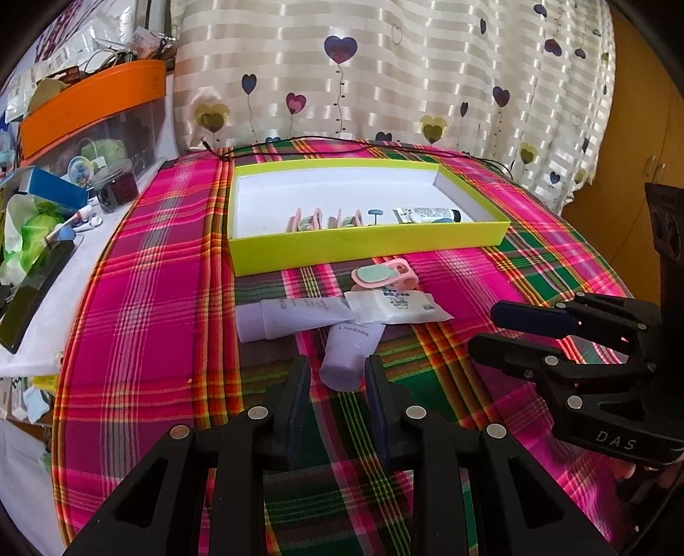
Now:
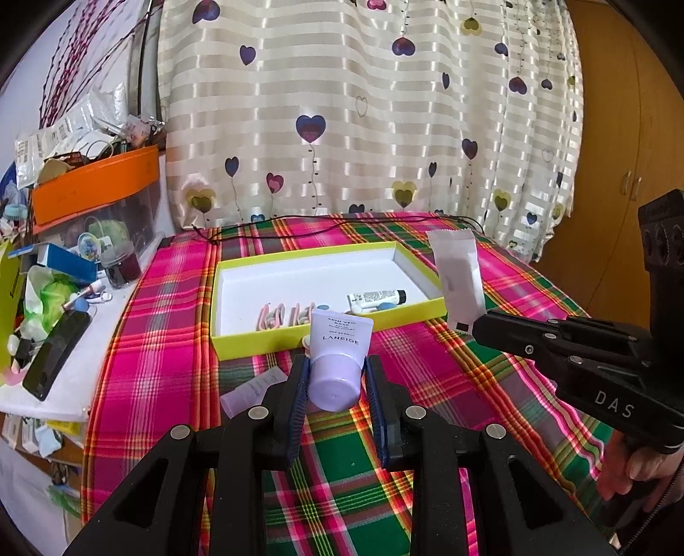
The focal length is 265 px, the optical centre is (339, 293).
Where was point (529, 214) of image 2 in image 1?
[552, 173]
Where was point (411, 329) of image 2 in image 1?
[468, 254]
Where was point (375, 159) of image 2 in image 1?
[406, 90]
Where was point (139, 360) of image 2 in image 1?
[128, 284]
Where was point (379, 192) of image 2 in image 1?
[408, 124]
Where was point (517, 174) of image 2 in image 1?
[545, 131]
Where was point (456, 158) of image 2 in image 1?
[486, 104]
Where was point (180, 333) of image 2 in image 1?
[183, 247]
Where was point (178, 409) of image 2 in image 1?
[178, 343]
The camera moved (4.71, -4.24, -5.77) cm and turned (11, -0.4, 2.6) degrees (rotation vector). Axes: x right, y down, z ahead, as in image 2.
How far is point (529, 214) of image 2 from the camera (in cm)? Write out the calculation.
In image 1: (552, 173)
Lens distortion: too large to triangulate
Depth ≈ 78.8 cm
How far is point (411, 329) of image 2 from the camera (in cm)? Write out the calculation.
In image 1: (468, 254)
Lens distortion: too large to triangulate
Depth ≈ 30.5 cm
